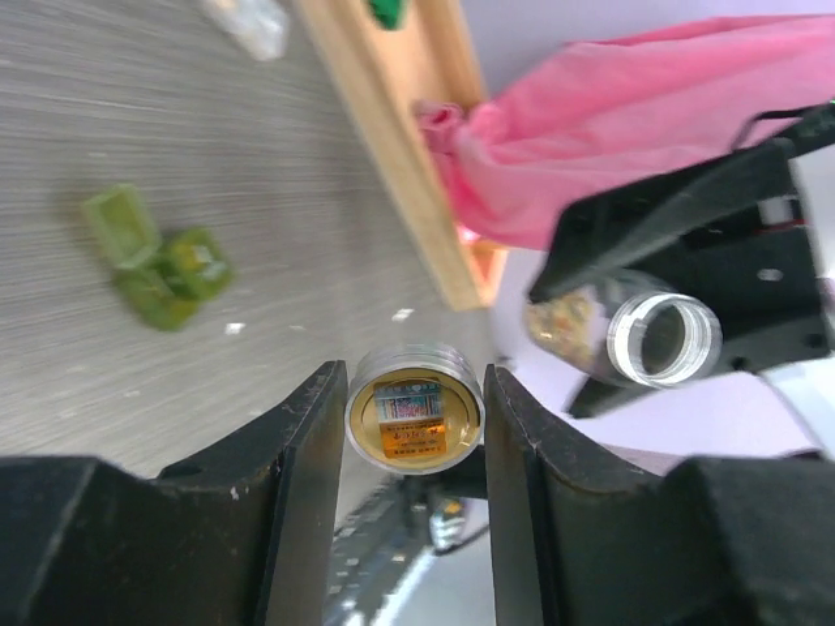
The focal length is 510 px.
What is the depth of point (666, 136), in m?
0.559
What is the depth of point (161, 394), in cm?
29.7
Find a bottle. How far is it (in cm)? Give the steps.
Location: (624, 329)
Endpoints: (565, 296), (709, 372)
Apparent size = √((709 - 565)² + (372 - 296)²) = 163 px
Physical size ≈ 6.2 cm
Depth = focal length · physical size / apparent size = 510 · 6.2 / 163 = 19.4 cm
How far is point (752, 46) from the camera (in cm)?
55.8
